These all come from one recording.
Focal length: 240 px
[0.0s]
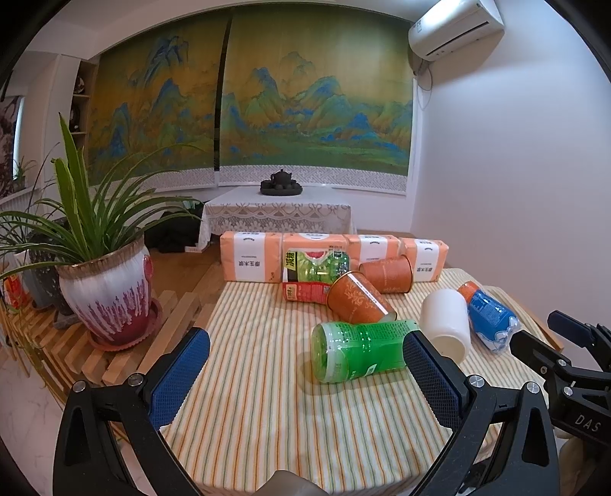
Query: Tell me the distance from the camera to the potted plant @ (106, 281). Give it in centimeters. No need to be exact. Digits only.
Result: 20
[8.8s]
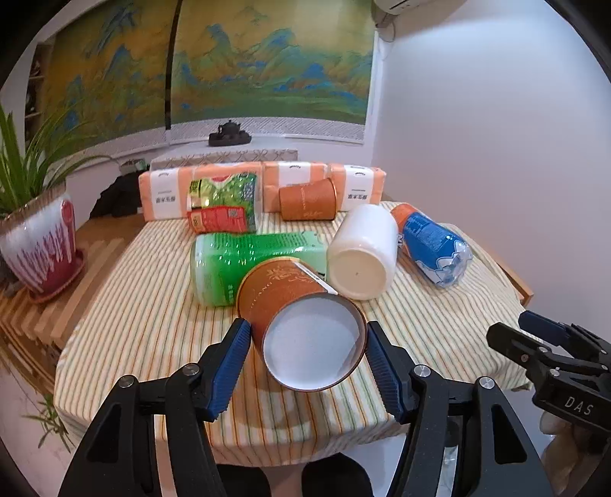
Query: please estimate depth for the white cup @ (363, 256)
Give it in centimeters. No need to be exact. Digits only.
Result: 20
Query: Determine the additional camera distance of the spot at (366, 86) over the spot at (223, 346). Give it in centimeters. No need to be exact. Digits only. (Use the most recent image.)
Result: 128
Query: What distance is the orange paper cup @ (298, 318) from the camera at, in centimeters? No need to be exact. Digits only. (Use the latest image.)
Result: 10
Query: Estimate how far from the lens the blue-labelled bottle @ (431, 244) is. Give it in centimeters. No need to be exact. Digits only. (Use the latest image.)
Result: 25
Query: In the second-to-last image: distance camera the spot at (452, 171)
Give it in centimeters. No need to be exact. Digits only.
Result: 121
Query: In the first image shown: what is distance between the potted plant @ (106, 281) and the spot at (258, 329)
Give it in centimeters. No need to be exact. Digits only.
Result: 21
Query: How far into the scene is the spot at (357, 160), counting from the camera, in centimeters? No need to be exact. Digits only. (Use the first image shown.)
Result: 161
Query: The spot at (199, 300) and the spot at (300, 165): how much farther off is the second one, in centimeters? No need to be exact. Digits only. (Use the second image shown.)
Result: 19
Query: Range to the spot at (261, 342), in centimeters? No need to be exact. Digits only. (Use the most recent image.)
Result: 10
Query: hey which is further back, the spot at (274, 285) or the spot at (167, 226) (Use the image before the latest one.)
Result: spot at (167, 226)
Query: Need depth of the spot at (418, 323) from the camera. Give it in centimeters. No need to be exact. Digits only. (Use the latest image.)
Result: 21
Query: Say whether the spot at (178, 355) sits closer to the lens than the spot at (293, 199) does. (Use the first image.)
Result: Yes
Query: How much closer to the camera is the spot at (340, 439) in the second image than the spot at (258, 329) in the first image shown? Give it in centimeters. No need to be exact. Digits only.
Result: 18
